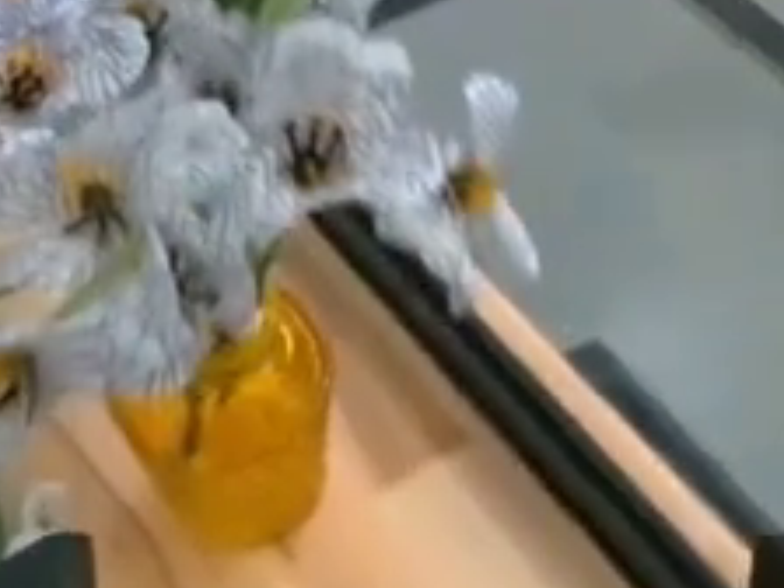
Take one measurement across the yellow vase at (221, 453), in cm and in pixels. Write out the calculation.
Actual size ≈ 7.1 cm
Edge pixels: (161, 494), (333, 379)
Size in the image = sqrt((333 - 161)^2 + (494 - 379)^2) = 207 px
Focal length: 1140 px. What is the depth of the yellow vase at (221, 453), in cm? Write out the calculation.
Distance from the camera = focal length * actual size / size in the image = 1140 * 7.1 / 207 = 39.1 cm
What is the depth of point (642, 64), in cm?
174.3
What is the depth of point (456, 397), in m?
0.443
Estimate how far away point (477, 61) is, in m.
1.761
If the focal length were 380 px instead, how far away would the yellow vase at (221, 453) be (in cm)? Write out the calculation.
Distance from the camera = focal length * actual size / size in the image = 380 * 7.1 / 207 = 13.0 cm
